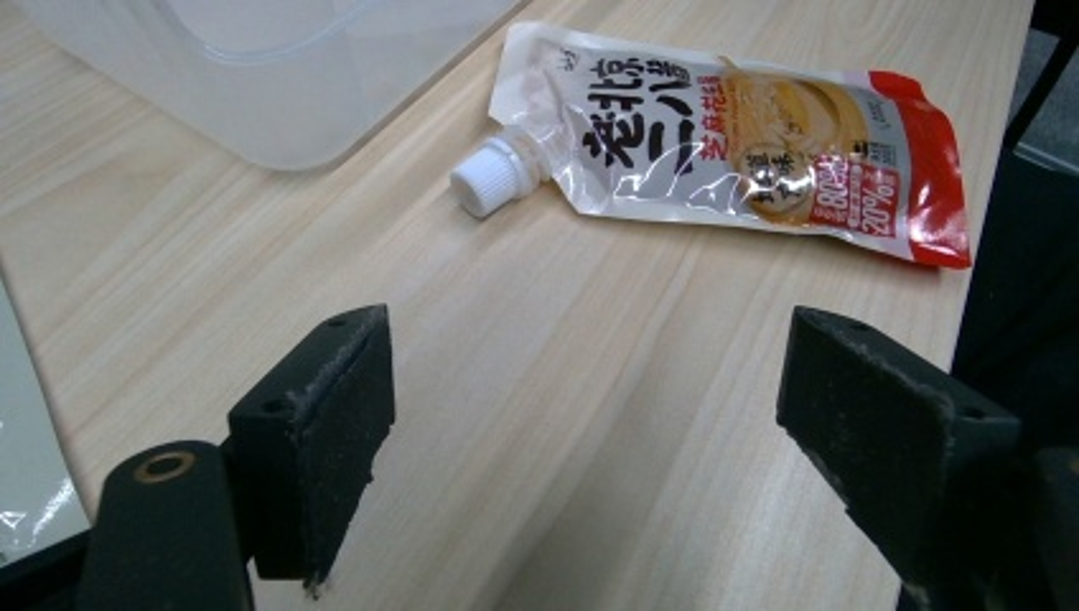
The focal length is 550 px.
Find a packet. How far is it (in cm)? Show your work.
Position in the image: (675, 133)
Edges: (493, 118), (956, 168)
Size in the image = sqrt((956 - 493)**2 + (168 - 118)**2) = 466 px
True size ~ 15.5 cm
Distance = focal length * true size / size in the image = 550 * 15.5 / 466 = 18.3 cm
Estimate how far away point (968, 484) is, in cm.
6.3
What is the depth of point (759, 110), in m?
0.183
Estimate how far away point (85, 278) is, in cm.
15.5
